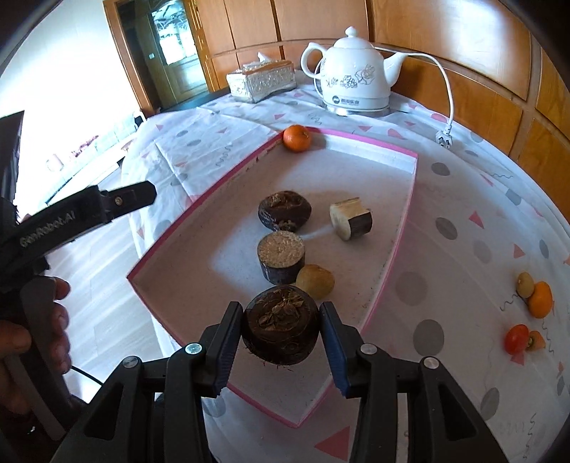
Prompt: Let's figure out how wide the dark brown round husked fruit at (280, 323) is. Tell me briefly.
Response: Around 0.040m, I'd say.

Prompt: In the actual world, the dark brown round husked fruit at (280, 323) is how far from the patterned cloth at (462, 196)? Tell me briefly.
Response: Straight line: 0.272m.

